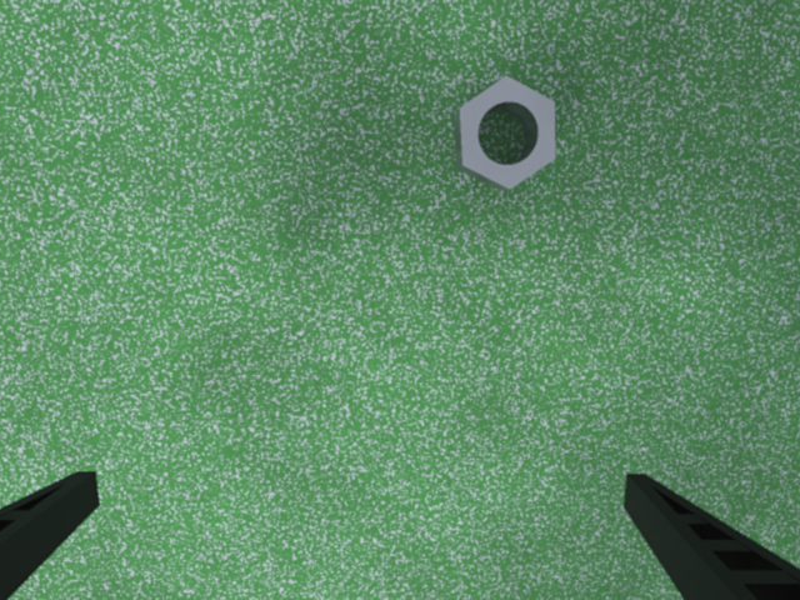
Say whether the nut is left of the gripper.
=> No.
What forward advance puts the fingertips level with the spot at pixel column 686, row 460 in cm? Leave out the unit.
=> 10.8
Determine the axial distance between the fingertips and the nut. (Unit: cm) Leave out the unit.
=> 9.1
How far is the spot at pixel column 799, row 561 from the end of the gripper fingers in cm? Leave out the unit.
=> 23.8
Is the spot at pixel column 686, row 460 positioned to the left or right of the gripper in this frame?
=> right
